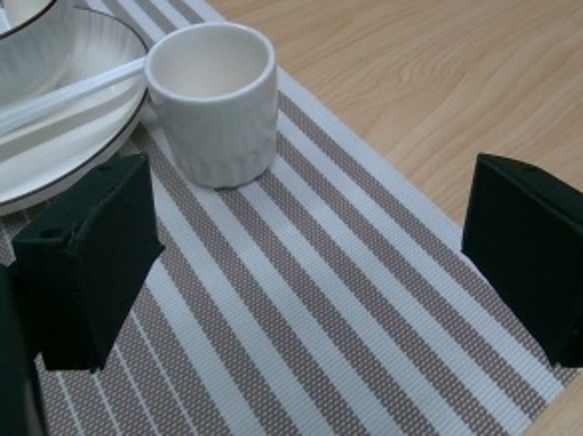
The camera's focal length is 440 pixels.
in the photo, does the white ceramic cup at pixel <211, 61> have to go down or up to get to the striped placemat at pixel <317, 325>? Down
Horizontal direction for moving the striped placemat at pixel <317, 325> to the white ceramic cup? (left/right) Left
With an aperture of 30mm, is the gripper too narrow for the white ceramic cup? Yes
